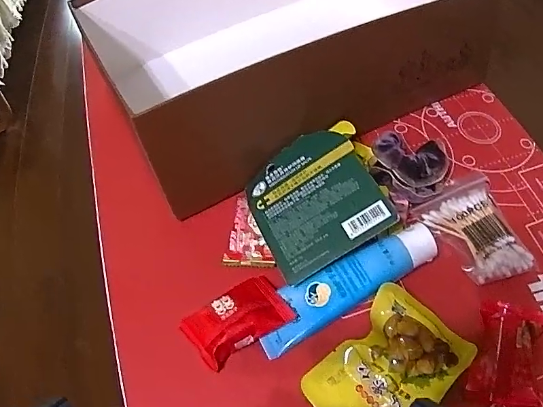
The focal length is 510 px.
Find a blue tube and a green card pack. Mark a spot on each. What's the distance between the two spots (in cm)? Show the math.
Blue tube: pixel (351, 280), depth ≈ 33.6 cm
Green card pack: pixel (317, 203), depth ≈ 35.2 cm
Offset in the image plane ≈ 5.8 cm
Depth offset = 35.2 - 33.6 = 1.6 cm
Straight-line distance = sqrt(offset in the image plane^2 + depth offset^2) = sqrt(5.8^2 + 1.6^2) = 6.0 cm
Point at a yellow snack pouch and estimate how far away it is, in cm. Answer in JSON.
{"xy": [365, 387], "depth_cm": 31.1}
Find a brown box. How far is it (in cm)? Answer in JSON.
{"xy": [259, 38], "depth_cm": 52.0}
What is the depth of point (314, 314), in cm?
34.0
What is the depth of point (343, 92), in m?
0.374
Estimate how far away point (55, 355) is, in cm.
110.4
